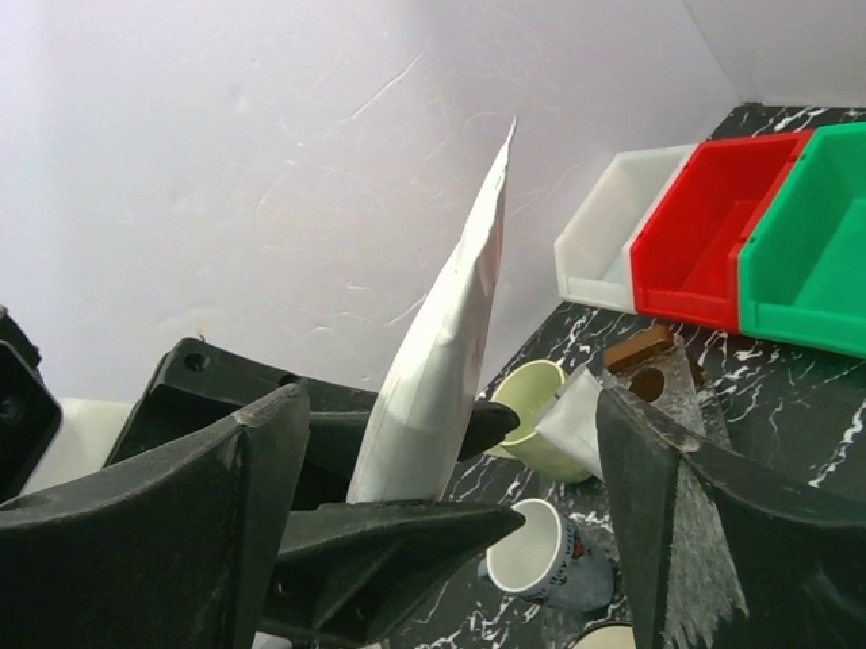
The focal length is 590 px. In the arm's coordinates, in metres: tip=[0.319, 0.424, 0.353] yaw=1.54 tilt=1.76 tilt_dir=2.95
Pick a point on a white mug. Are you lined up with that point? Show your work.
White mug: pixel (536, 550)
Spot straight below the gripper: (450, 400)
Error right in the picture ≈ -0.150 m (as if seen from straight overhead; perspective puts the point's pixel right of the landing spot)
Error up in the picture ≈ 0.147 m (as if seen from straight overhead; perspective puts the point's pixel below the landing spot)
Picture right, in the arm's axes = (cos(yaw), sin(yaw)) = (cos(1.54), sin(1.54)) = (0.031, 1.000)
Picture up, in the arm's axes = (-sin(yaw), cos(yaw)) = (-1.000, 0.031)
Move = error right × picture right + error up × picture up = -0.150 × (0.031, 1.000) + 0.147 × (-1.000, 0.031) = (-0.152, -0.145) m
Goal = tip + move = (0.319, 0.424) + (-0.152, -0.145) = (0.167, 0.279) m
Length of the move = √((-0.152)² + (-0.145)²) = 0.210 m
Lined up (within 0.02 m)? 0.210 ≥ 0.02, so no
